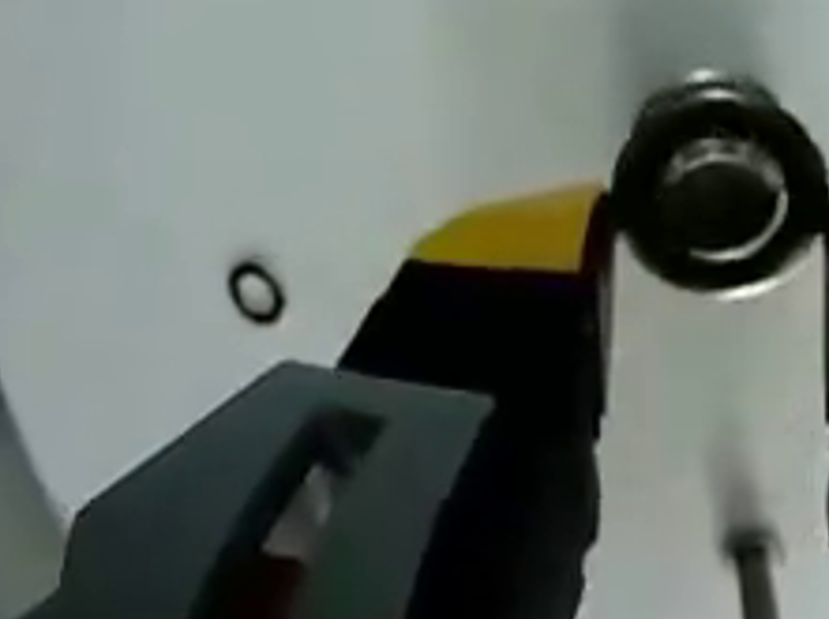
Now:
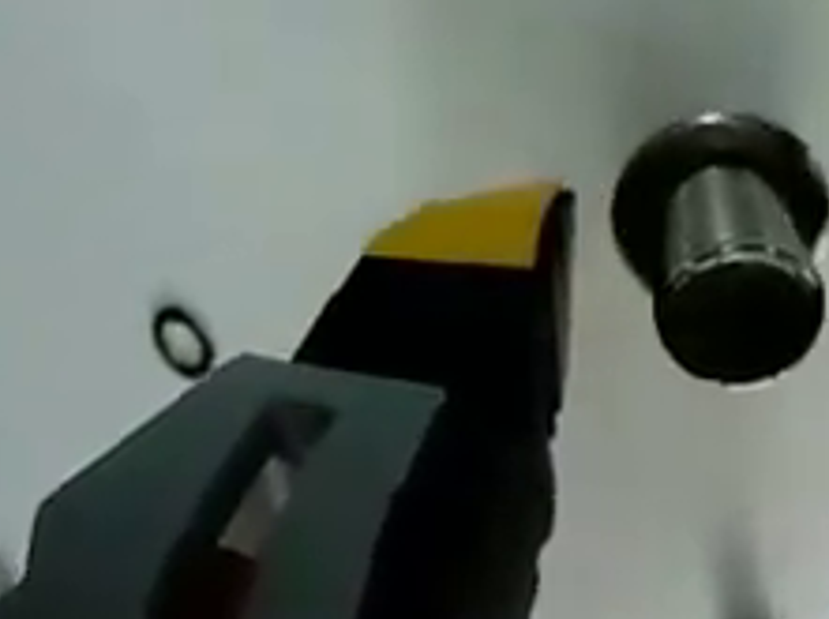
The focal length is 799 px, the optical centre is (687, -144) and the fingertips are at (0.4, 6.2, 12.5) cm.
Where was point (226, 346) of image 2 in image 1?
[297, 297]
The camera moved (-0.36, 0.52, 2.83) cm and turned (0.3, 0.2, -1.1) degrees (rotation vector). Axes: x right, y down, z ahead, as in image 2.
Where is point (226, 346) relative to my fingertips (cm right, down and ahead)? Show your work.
In image 1: (297, 297)
Lens distortion: too large to triangulate
Estimated depth ≈ 12.8 cm
Right of the camera ≈ -10.1 cm
Down from the camera ≈ 10.7 cm
From the fingertips = (right, down, depth) − fingertips = (-10.1, 10.7, 12.8) − (0.4, 6.2, 12.5) = (-10.5, 4.5, 0.3) cm
If I closed now, would that point be between the fingertips? no
